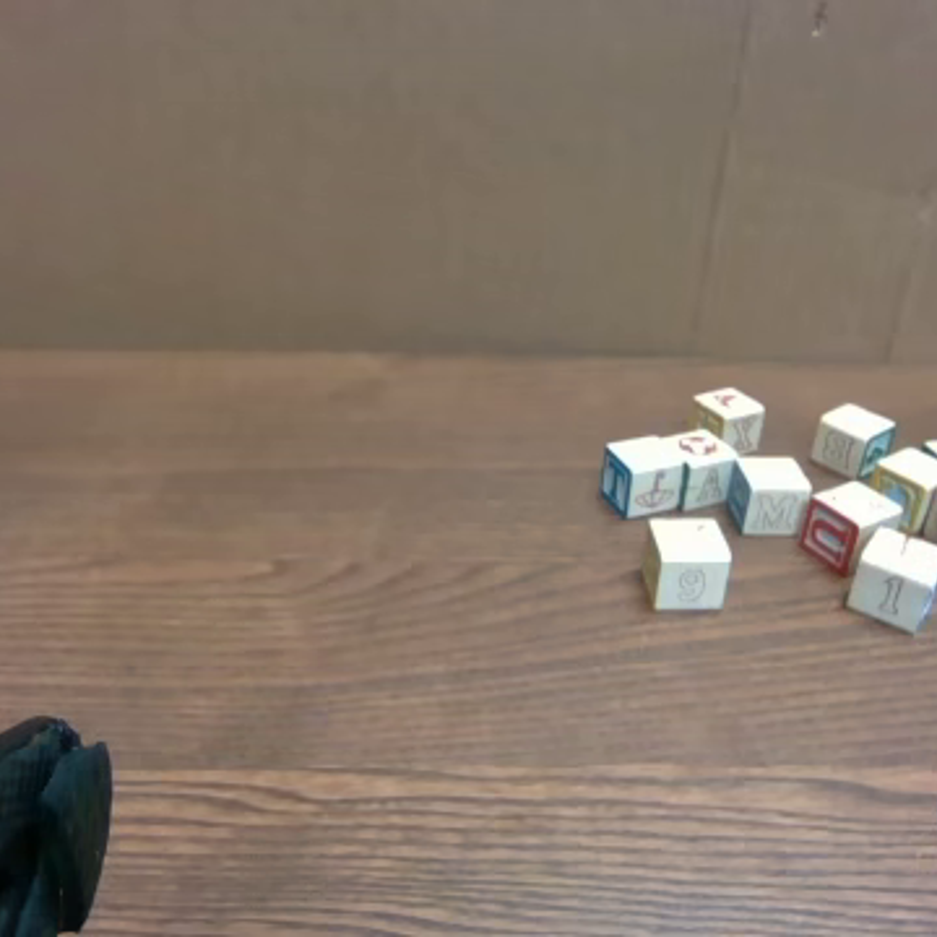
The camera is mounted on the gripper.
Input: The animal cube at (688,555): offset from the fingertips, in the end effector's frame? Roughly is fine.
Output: 8 centimeters to the right, 12 centimeters down, 24 centimeters forward
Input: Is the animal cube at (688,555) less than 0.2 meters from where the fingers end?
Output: no
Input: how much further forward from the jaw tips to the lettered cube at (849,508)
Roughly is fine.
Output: 27 centimeters
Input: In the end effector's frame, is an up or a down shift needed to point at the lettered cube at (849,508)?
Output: down
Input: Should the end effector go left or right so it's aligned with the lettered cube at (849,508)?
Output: right
